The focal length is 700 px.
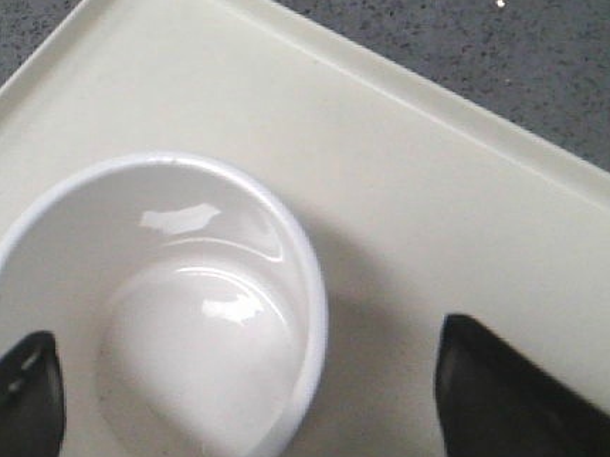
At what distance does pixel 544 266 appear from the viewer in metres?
0.280

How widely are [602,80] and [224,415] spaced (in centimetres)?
21.1

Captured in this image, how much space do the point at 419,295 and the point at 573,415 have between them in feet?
0.620

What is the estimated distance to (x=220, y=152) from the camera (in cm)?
29.7

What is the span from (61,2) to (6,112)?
67 millimetres

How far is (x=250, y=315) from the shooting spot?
273 millimetres

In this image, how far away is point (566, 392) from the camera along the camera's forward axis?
94 mm

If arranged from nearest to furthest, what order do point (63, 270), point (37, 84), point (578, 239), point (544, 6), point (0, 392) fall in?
point (0, 392) < point (63, 270) < point (578, 239) < point (37, 84) < point (544, 6)

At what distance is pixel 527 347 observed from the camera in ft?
0.884

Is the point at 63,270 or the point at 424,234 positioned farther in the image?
the point at 424,234

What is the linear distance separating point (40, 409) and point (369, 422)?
0.177 meters

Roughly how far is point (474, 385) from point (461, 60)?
0.779ft

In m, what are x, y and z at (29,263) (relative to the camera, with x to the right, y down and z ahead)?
(-0.084, 0.011, 0.208)

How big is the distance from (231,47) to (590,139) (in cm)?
15.8

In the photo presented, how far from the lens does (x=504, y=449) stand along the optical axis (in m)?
0.094

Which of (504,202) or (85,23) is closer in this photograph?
(504,202)

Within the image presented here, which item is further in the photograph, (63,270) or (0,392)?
(63,270)

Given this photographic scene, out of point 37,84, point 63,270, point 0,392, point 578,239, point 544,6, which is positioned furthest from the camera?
point 544,6

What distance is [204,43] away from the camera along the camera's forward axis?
31.6cm

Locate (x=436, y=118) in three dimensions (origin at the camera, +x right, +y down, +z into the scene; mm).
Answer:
(55, -47, 301)

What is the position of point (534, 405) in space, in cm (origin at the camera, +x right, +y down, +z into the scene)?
(2.7, 2.1, 8.9)

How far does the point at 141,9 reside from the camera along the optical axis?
0.323 metres

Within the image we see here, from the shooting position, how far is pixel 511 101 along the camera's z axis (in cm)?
30.7
